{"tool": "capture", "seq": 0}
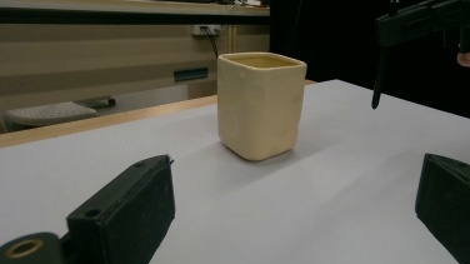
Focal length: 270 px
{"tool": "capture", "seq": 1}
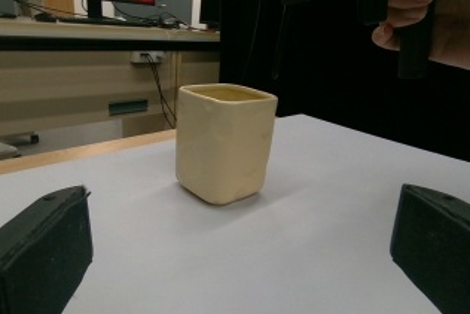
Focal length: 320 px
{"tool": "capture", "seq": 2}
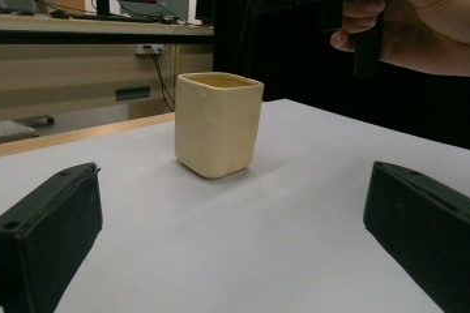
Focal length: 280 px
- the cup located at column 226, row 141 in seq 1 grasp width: 99 millimeters
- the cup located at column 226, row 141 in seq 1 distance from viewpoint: 297 millimeters
